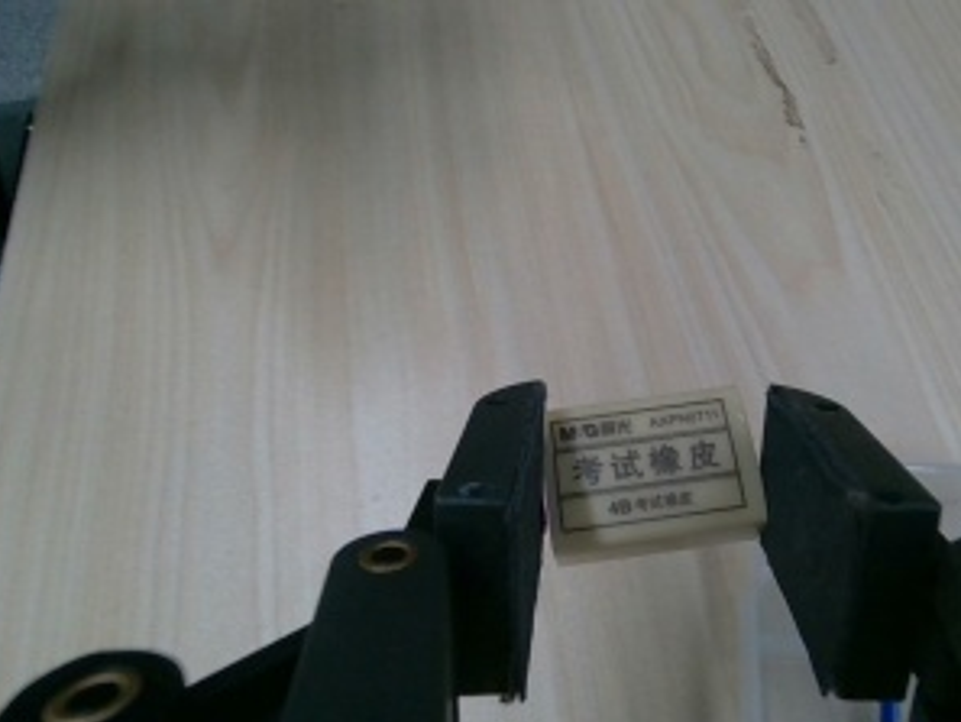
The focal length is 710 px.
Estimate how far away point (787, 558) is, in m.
0.084
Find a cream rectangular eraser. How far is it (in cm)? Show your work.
Pixel: (655, 477)
Edges: (642, 399), (662, 550)
Apparent size = √((662 − 642)² + (550 − 399)²) = 152 px
Actual size ≈ 1.9 cm
Distance = focal length × actual size ÷ apparent size = 710 × 1.9 ÷ 152 = 8.9 cm
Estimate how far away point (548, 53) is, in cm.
26.5
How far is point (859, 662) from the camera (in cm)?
7.2
